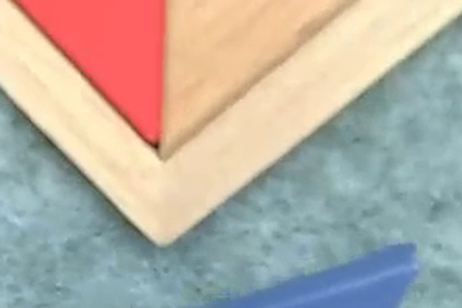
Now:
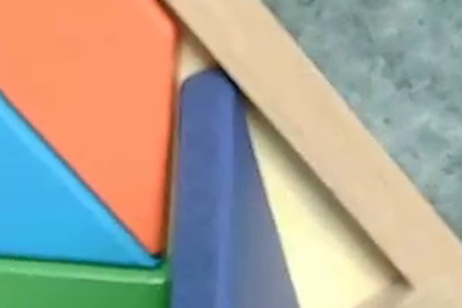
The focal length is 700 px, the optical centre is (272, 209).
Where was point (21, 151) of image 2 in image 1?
out of view
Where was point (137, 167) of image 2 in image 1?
out of view
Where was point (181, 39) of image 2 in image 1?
out of view
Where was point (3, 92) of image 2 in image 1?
out of view
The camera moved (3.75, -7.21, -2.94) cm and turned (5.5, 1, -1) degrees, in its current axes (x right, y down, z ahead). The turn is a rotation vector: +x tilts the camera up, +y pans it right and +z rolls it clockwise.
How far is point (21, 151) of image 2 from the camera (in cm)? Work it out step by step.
In image 1: out of view, so can't triangulate
Depth by eye ≈ 10.1 cm
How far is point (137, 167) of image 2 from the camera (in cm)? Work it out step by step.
In image 1: out of view, so can't triangulate
Depth by eye ≈ 10.2 cm
